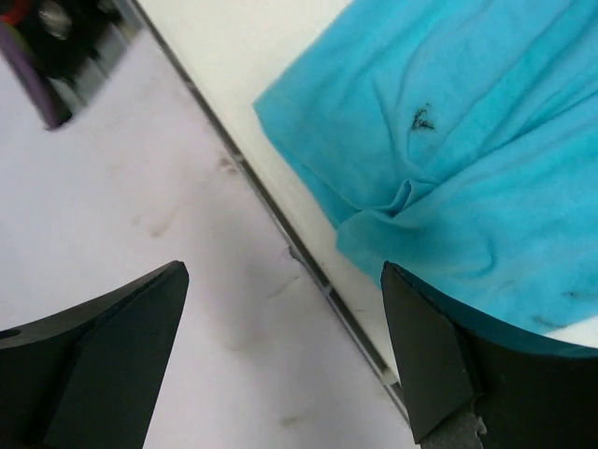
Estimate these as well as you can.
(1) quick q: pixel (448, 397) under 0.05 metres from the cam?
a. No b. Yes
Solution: a
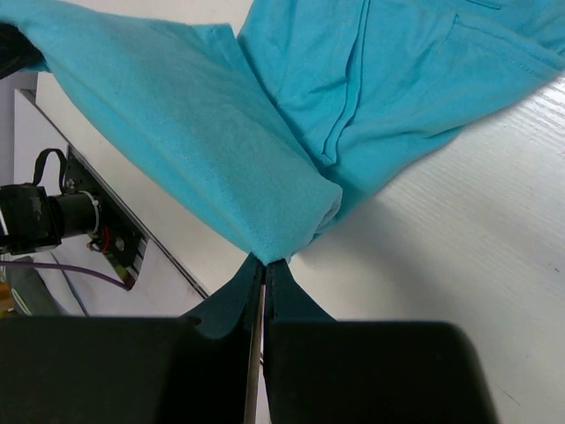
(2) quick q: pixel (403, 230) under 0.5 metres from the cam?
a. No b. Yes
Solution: b
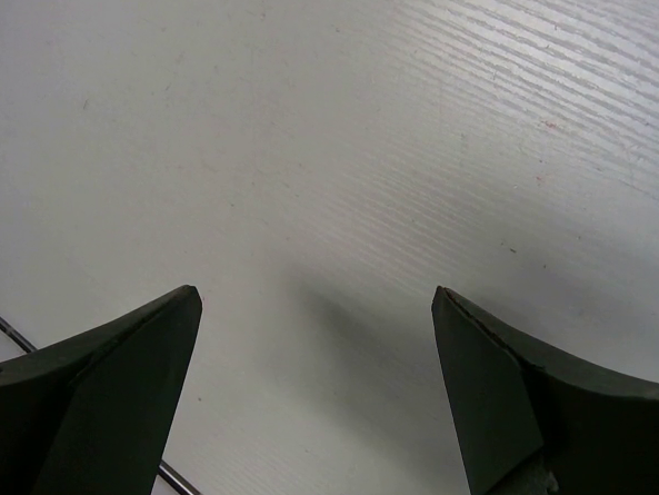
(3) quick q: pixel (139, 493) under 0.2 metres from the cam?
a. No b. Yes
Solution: b
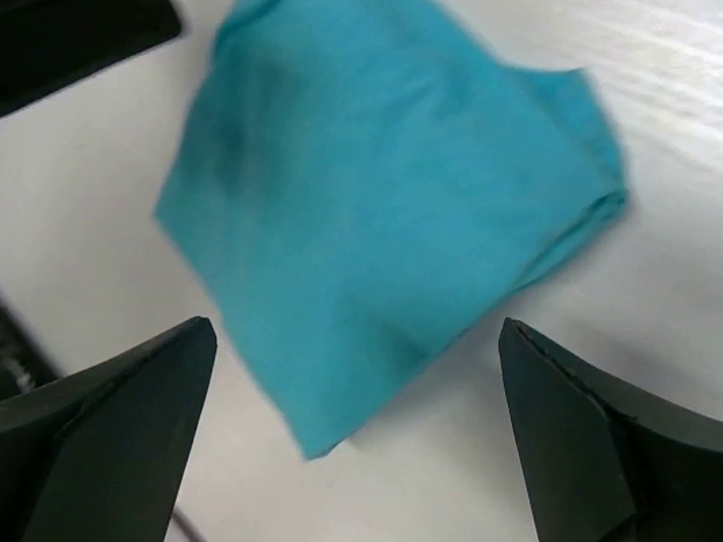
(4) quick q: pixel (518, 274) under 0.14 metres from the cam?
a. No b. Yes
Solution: a
